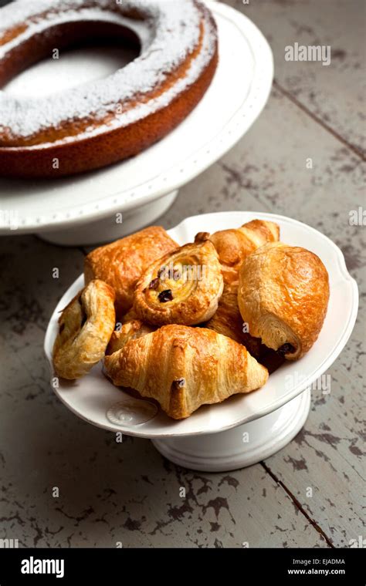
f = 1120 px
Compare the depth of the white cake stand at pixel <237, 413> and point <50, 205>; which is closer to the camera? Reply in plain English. In this photo, of the white cake stand at pixel <237, 413> and point <50, 205>, the one closer to the camera is the white cake stand at pixel <237, 413>.
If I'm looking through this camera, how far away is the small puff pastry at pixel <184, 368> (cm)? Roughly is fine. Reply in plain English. The small puff pastry at pixel <184, 368> appears at a camera distance of 69 cm.
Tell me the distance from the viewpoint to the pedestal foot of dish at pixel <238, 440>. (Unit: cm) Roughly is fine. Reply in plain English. The pedestal foot of dish at pixel <238, 440> appears at a camera distance of 79 cm.
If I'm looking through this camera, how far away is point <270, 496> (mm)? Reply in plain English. Seen from the camera, point <270, 496> lies at a depth of 787 mm.
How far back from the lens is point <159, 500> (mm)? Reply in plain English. The depth of point <159, 500> is 794 mm.
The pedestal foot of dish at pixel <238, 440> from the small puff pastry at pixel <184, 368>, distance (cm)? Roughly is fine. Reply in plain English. From the pedestal foot of dish at pixel <238, 440> to the small puff pastry at pixel <184, 368> it is 12 cm.
